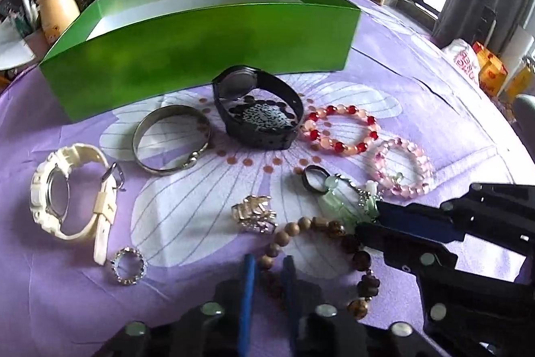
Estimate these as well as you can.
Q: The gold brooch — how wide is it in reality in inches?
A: approximately 0.9in
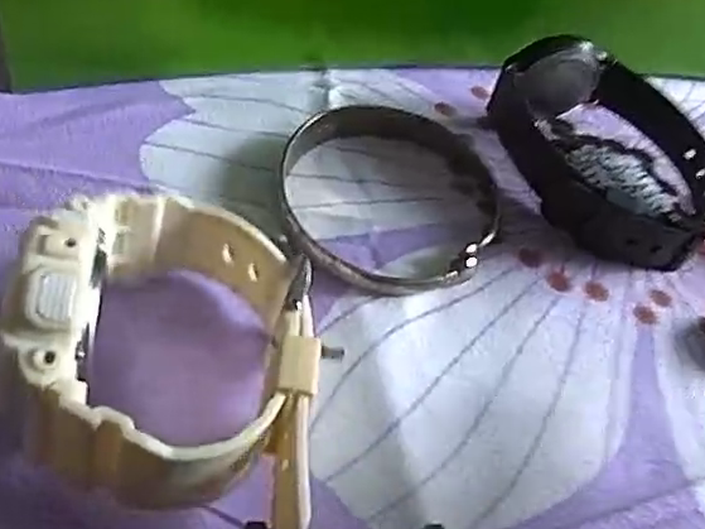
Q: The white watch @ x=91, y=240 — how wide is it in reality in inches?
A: approximately 2.2in
